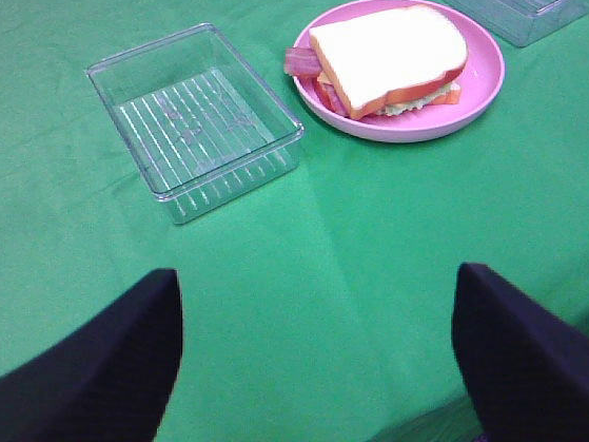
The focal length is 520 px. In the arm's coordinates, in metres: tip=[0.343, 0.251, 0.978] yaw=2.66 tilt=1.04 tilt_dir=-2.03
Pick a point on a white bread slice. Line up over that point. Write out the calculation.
White bread slice: pixel (386, 57)
Spot straight below the gripper: below the image
Offset right in the image ≈ 0.064 m
Offset up in the image ≈ 0.336 m
Image right, in the arm's axes = (cos(yaw), sin(yaw)) = (cos(2.66), sin(2.66)) = (-0.886, 0.463)
Image up, in the arm's axes = (-sin(yaw), cos(yaw)) = (-0.463, -0.886)
Move = offset right × image right + offset up × image up = 0.064 × (-0.886, 0.463) + 0.336 × (-0.463, -0.886) = (-0.212, -0.268) m
Target = tip + move = (0.343, 0.251) + (-0.212, -0.268) = (0.131, -0.017) m
Length of the move = √((-0.212)² + (-0.268)²) = 0.342 m
Already lined up (within 0.02 m)? 0.342 ≥ 0.02, so no
